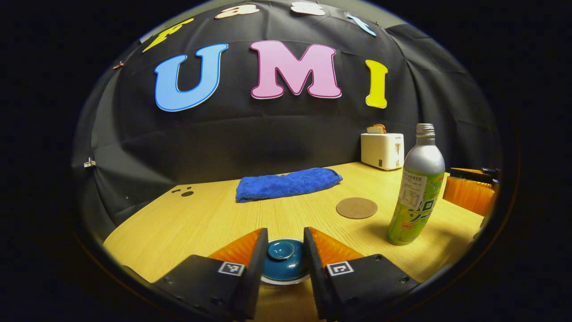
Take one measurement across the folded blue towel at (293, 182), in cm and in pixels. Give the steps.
Physical size: about 33.7 cm
Opposite edges: (236, 191), (342, 176)
Size in the image = sqrt((342 - 236)^2 + (191 - 176)^2) = 107 px
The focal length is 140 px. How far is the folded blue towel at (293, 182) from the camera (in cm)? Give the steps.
Distance from the camera = focal length * physical size / size in the image = 140 * 33.7 / 107 = 44.1 cm
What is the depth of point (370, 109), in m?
0.562
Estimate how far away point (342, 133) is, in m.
0.577
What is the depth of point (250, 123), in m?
0.485
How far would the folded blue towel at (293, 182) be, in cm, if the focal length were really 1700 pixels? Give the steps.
Distance from the camera = focal length * physical size / size in the image = 1700 * 33.7 / 107 = 535.4 cm
